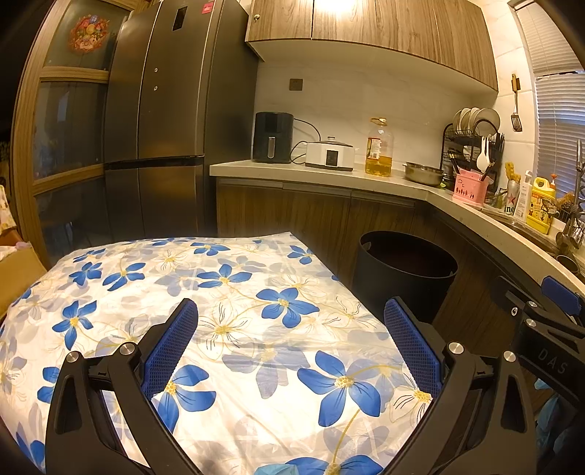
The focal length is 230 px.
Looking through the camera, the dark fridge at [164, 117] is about 77.7 centimetres away.
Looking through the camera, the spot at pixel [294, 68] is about 120.1 centimetres away.
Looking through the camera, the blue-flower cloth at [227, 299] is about 34.8 centimetres away.
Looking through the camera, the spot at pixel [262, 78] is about 125.3 centimetres away.
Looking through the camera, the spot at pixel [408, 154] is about 128.9 centimetres away.
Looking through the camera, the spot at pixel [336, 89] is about 121.9 centimetres away.
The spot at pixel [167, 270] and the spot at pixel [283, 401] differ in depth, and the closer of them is the spot at pixel [283, 401].
